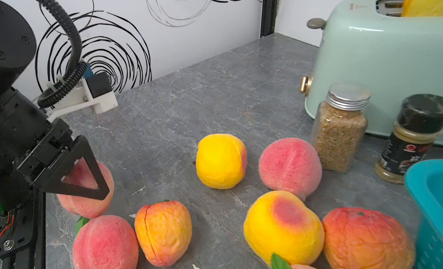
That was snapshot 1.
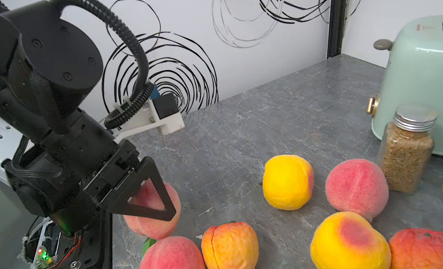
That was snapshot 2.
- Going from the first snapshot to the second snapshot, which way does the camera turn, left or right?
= left
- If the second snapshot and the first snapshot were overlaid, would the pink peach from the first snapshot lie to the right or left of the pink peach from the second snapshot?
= left
